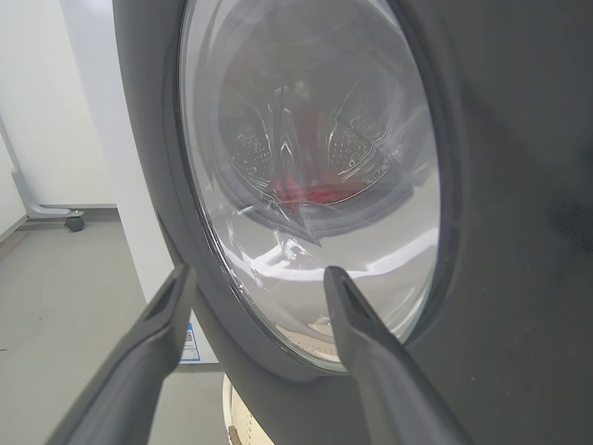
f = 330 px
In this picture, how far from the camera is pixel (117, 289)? 77.3 centimetres
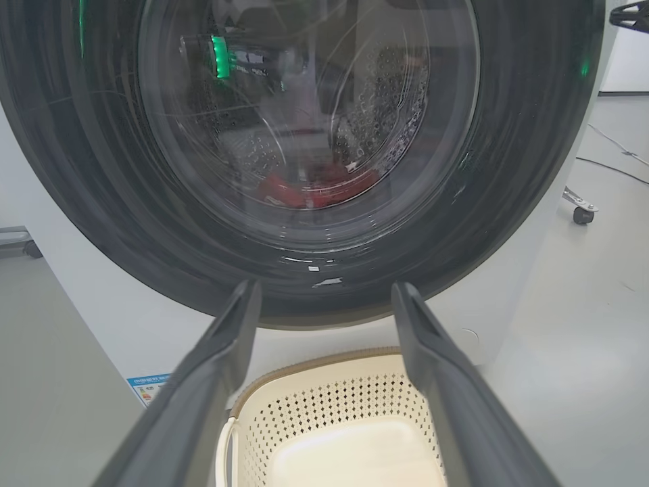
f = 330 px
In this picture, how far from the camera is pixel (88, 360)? 61.1 centimetres
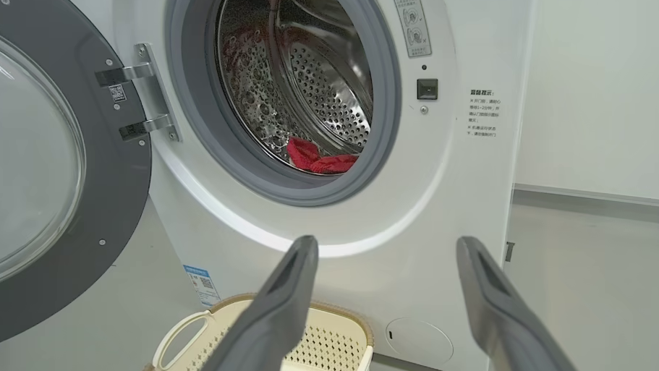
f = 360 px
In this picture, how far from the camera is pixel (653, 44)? 64.4 centimetres
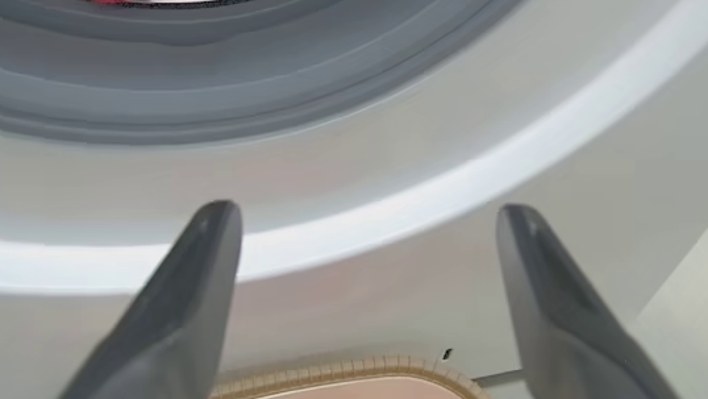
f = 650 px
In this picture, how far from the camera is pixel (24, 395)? 34.4 centimetres
